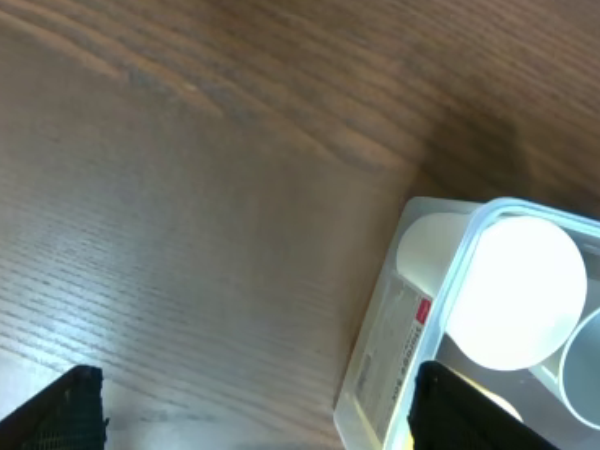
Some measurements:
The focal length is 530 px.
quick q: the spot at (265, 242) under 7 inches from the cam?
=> No
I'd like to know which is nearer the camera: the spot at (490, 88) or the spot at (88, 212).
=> spot at (88, 212)
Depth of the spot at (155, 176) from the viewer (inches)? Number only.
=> 12.0
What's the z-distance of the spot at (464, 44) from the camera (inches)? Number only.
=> 13.3
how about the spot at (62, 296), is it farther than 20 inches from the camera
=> No
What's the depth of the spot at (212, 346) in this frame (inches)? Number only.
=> 13.1
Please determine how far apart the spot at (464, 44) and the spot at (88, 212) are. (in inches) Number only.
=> 10.0
